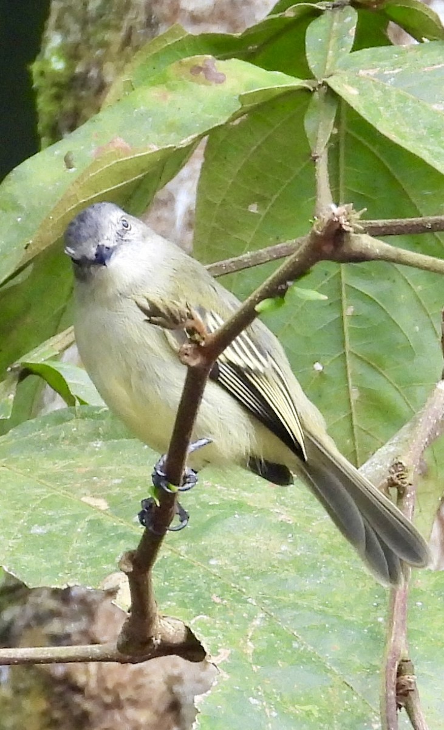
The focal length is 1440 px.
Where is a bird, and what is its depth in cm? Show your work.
Position in the image: (234, 386)
Edge pixels: (65, 234), (426, 564)
Size in pixels = √((426 − 65)² + (564 − 234)²) = 489 px
Physical size ≈ 11.2 cm
Distance = focal length × physical size / size in pixels = 1440 × 11.2 / 489 = 33.0 cm
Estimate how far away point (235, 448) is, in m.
0.33
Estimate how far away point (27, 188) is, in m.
0.34
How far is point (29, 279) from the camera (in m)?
0.37
